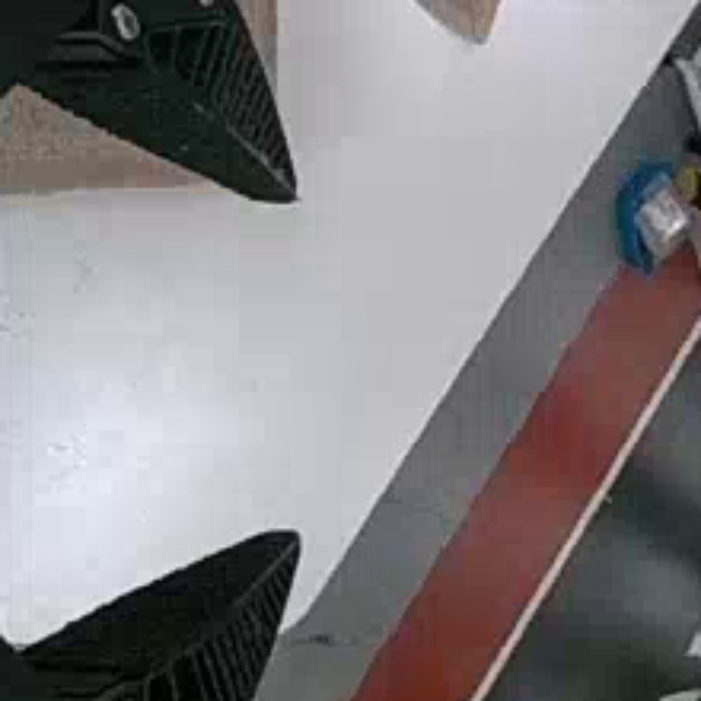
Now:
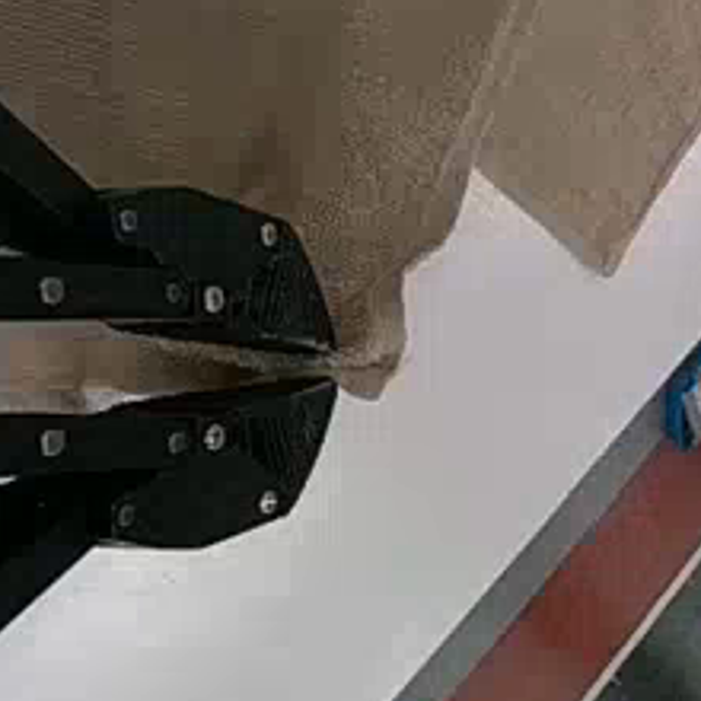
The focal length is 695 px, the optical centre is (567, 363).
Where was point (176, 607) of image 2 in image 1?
[80, 472]
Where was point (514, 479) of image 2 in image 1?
[437, 298]
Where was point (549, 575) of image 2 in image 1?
[528, 412]
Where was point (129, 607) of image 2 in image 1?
[21, 479]
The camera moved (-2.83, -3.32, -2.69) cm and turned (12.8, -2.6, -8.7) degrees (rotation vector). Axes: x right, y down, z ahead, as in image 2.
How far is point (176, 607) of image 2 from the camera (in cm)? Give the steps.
Match in image 1: (80, 472)
Lens distortion: small
With the camera's turn undone = (80, 472) rotated by (-12.8, 2.6, 8.7) degrees = (81, 556)
Shift in x = 81 - 176 = -95 px
Pixels from centre = 81 - 567 = -486 px
Depth = (focal length * move right - pixels from centre * move ahead) / shift = (695 * (-2.83) - (-486) * (-2.69)) / (-95) = (-1966.85 - 1307.34) / (-95) = -3274.19 / (-95) = 34.5 cm
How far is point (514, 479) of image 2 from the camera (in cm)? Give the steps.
Match in image 1: (437, 298)
Lens distortion: small
With the camera's turn undone = (437, 298) rotated by (-12.8, 2.6, 8.7) degrees = (469, 437)
Shift in x = 469 - 514 = -45 px
Pixels from centre = 469 - 567 = -98 px
Depth = (focal length * move right - pixels from centre * move ahead) / shift = (695 * (-2.83) - (-98) * (-2.69)) / (-45) = (-1966.85 - 263.62) / (-45) = -2230.47 / (-45) = 49.6 cm
